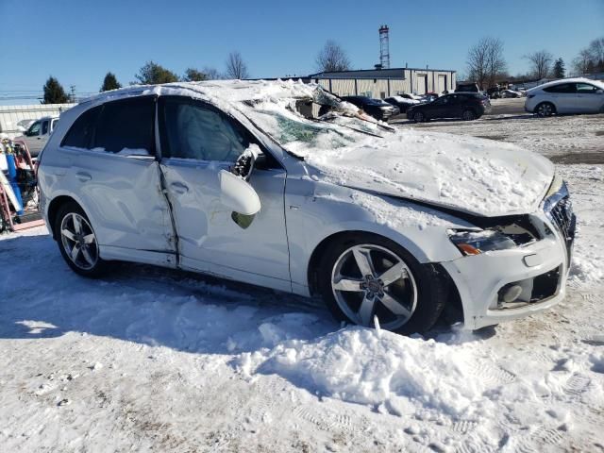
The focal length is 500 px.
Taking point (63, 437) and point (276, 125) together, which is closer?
point (63, 437)

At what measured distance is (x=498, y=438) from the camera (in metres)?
2.27

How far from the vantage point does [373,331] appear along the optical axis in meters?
3.02

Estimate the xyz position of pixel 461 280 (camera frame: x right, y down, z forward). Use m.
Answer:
(0.91, 0.31, 2.84)

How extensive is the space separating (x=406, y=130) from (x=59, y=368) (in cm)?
343

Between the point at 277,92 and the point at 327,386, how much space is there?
2561mm

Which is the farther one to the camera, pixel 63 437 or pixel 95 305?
pixel 95 305

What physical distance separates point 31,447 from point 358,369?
1.71m

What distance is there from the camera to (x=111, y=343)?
11.5ft

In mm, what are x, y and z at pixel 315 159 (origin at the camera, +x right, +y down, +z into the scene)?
(93, -450, 3375)

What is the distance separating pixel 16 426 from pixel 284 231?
186 cm

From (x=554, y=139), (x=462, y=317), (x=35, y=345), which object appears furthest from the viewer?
(x=554, y=139)

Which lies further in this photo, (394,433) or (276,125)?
(276,125)

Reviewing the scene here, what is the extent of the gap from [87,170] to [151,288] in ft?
3.88

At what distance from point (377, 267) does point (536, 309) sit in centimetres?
97

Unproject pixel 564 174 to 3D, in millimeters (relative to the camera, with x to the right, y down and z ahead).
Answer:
(4290, -855, 8141)

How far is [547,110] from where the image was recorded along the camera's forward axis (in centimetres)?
2034

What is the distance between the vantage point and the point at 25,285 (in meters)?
4.72

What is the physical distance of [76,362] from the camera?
3.28m

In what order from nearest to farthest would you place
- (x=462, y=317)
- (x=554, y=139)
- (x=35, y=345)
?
1. (x=462, y=317)
2. (x=35, y=345)
3. (x=554, y=139)

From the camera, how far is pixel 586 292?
3.72 meters

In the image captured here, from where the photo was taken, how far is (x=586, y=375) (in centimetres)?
268

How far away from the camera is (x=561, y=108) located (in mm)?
19906
